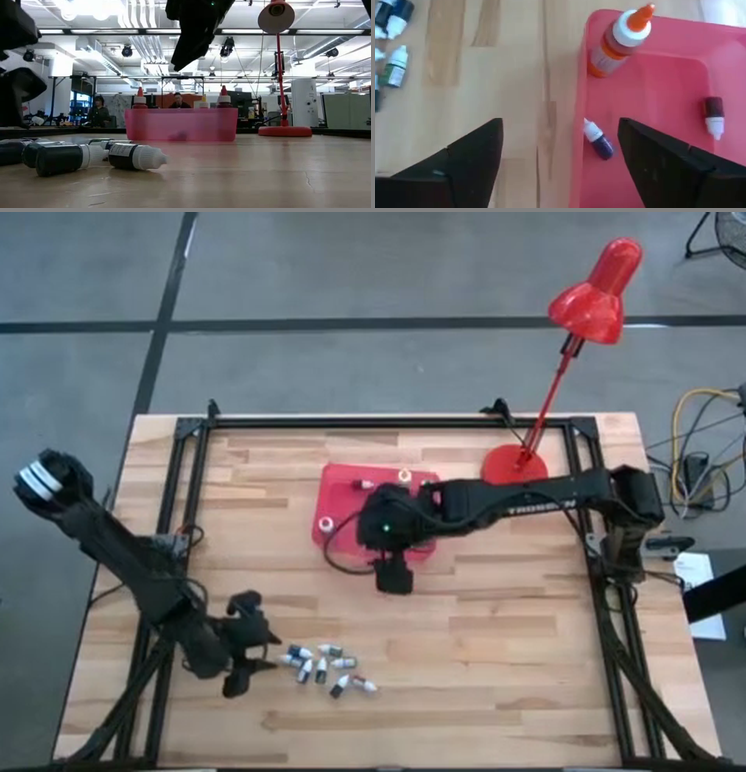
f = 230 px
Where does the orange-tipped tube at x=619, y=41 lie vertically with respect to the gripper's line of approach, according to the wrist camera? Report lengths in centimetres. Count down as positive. -3.0
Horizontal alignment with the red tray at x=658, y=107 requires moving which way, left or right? right
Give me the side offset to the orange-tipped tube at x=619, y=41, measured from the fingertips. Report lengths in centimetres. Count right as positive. 5.2
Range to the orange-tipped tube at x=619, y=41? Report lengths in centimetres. 19.2
